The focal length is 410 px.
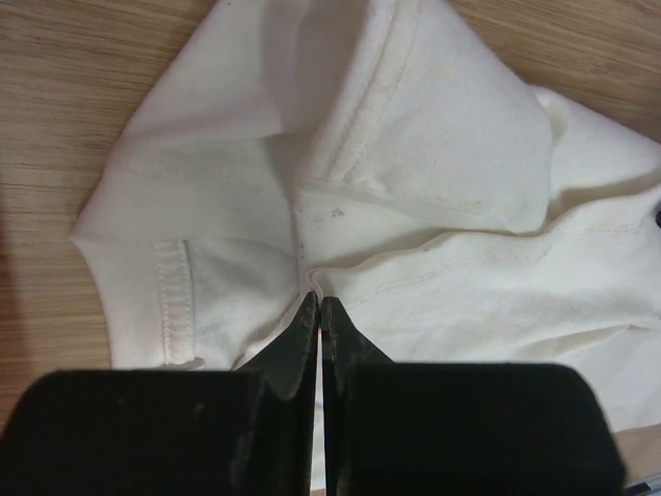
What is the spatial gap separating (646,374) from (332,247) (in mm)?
338

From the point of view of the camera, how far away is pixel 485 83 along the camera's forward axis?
100mm

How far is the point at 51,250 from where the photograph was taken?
0.121 m

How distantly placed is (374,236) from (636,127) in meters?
0.129

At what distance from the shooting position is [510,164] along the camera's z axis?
0.117 metres

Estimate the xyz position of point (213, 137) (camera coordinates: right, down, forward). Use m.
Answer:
(-0.032, -0.031, 0.110)

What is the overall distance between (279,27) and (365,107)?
1.34 inches

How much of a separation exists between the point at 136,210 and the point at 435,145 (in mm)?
85

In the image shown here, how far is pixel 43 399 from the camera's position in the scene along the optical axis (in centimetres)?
3.2

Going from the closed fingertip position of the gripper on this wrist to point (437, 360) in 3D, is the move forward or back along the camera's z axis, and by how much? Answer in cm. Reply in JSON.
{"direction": "forward", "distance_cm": 4.6}

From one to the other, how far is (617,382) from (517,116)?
0.314m

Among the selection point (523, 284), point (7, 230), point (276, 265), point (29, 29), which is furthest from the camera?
point (523, 284)

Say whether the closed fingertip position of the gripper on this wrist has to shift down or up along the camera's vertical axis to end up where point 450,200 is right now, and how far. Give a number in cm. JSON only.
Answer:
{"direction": "up", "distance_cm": 3.3}

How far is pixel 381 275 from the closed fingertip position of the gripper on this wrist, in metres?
0.024

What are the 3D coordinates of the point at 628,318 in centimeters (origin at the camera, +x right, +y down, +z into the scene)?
(15.5, 3.6, 20.9)

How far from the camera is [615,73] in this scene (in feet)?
0.503

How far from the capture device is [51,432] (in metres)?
0.030

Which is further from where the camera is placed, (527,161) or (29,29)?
(527,161)

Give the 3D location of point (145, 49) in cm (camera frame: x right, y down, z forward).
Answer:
(-4.7, -5.0, 10.0)

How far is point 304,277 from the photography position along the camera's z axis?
0.499 ft

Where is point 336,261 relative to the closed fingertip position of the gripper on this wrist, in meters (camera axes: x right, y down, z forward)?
(0.005, -0.014, 0.001)

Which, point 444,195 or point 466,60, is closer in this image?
point 466,60

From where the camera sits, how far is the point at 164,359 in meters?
0.152

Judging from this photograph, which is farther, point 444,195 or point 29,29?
point 444,195

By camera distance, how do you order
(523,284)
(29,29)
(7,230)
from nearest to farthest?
(29,29)
(7,230)
(523,284)

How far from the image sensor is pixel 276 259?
0.147 m
